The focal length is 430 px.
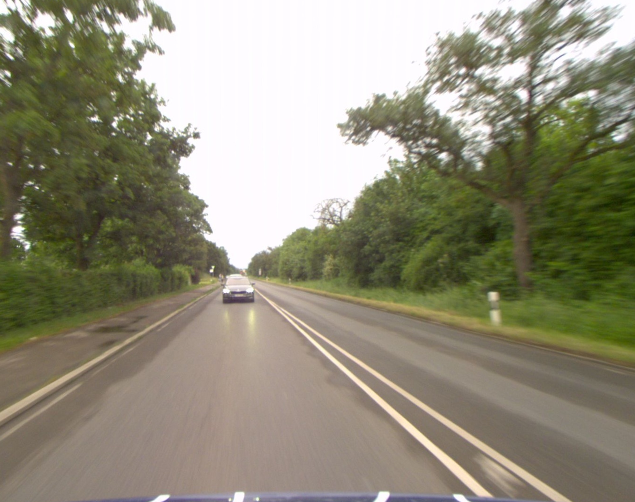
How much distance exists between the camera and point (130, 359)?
806 centimetres

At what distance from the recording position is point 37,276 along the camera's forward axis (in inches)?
471

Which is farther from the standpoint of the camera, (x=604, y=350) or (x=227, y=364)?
(x=604, y=350)

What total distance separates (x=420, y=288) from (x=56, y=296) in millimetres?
17746

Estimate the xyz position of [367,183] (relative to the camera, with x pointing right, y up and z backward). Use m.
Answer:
(3.33, 5.07, -34.31)

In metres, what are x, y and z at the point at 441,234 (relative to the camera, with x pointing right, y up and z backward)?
(6.93, 0.91, -27.24)

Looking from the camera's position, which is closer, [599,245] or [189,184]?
[599,245]

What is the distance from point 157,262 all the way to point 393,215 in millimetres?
20111

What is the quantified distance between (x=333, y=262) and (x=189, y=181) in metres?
20.2

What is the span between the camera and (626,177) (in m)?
13.2

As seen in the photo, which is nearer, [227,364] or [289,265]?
[227,364]

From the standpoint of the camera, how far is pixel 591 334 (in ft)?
37.3

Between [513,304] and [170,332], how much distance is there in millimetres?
12340

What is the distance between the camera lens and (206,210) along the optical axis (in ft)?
118

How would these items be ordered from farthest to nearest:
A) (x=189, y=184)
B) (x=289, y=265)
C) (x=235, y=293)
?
(x=289, y=265) → (x=189, y=184) → (x=235, y=293)

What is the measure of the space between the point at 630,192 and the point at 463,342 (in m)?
7.58

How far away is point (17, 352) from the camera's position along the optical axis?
800 centimetres

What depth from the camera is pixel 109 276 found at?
19.1 m

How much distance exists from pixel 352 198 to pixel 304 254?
26388mm

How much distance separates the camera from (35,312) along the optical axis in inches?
470

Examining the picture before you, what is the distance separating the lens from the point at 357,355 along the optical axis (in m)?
8.75

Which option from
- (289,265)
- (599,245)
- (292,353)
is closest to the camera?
(292,353)

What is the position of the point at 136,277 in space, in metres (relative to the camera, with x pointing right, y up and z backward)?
(-11.13, -1.56, -24.39)
